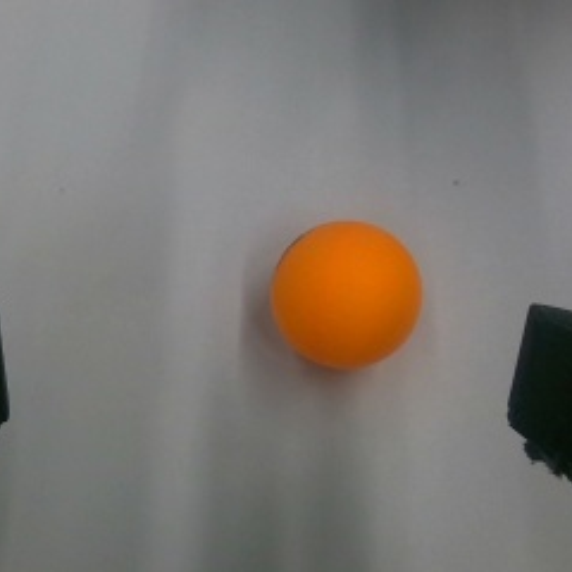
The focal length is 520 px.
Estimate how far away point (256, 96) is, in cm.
19.0
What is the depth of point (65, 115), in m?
0.199
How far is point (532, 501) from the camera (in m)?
0.143
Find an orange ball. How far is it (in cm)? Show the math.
Location: (349, 291)
Opposite edges: (270, 296), (420, 296)
Size in the image = 420 − 270 = 150 px
Real size ≈ 3.8 cm
Distance from the camera = focal length × real size ÷ size in the image = 520 × 3.8 ÷ 150 = 13.2 cm
